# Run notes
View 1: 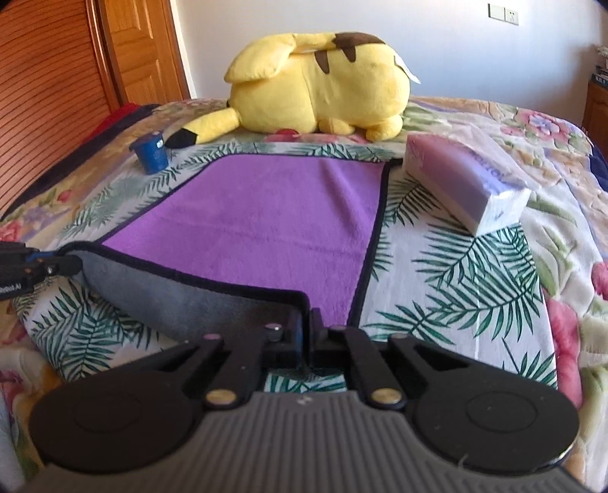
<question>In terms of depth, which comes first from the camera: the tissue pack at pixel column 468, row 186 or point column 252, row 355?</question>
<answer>point column 252, row 355</answer>
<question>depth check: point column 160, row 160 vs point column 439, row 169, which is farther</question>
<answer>point column 160, row 160</answer>
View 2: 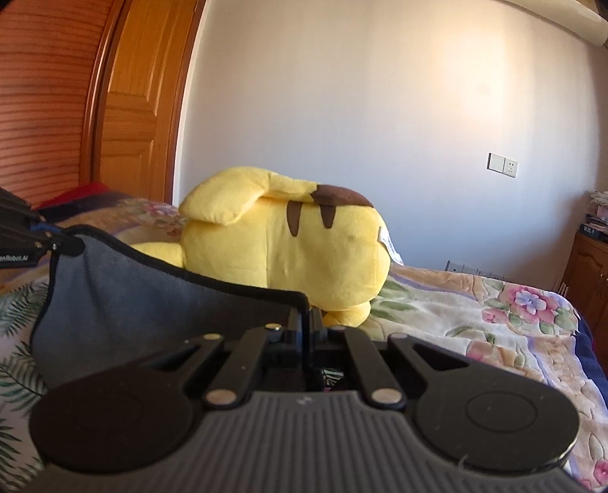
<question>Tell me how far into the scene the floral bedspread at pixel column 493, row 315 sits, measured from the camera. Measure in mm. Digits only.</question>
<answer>512</answer>
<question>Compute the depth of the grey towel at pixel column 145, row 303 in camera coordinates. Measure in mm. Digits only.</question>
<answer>175</answer>
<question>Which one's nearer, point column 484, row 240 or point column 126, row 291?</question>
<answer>point column 126, row 291</answer>
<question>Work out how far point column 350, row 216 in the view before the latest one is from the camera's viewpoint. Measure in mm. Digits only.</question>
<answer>288</answer>
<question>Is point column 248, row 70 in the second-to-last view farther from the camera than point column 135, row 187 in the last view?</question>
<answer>no</answer>
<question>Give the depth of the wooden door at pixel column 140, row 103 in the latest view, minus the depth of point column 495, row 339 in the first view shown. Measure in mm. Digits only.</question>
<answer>1067</answer>
